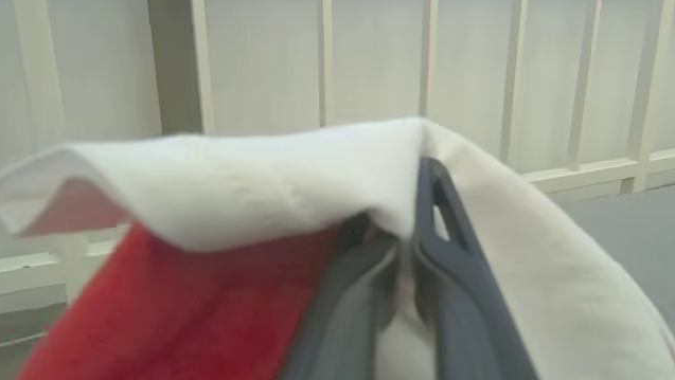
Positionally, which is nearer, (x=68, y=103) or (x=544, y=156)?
(x=68, y=103)

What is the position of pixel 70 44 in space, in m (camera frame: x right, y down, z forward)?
(-0.467, -0.256, 0.925)

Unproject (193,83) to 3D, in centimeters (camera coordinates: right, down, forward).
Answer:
(-26.2, -19.7, 95.9)

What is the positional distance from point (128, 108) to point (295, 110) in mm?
313

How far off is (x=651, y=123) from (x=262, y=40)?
2.974ft

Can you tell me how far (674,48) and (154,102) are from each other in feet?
3.889

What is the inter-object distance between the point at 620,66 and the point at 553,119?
20.8 centimetres

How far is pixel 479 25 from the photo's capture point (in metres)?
1.004

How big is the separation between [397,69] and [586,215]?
0.531 metres

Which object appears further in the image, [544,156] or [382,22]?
[544,156]

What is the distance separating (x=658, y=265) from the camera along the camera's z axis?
0.498 metres

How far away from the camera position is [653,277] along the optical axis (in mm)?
476

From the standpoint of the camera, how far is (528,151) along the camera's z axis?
45.25 inches

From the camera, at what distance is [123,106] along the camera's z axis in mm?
998

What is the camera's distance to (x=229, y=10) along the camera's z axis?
93.9 cm

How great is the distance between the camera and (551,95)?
111.0 cm

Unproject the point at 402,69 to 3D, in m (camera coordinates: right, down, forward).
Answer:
(0.132, -0.245, 1.028)

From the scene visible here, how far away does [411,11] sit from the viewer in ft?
3.227

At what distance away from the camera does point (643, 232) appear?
0.564m

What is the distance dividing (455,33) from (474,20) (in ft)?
0.165
